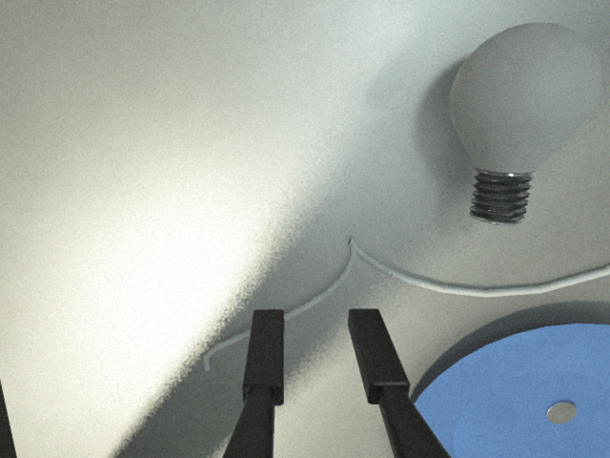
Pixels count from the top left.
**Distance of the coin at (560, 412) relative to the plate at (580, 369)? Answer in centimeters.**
3.9 centimeters.

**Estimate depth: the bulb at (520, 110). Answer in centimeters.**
14.3 centimeters.

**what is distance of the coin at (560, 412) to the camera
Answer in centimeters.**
26.1 centimeters.

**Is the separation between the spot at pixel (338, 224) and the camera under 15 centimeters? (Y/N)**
N.

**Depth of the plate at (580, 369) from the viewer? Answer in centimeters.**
24.9 centimeters.

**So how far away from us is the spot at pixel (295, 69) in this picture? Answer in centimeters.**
18.6 centimeters.

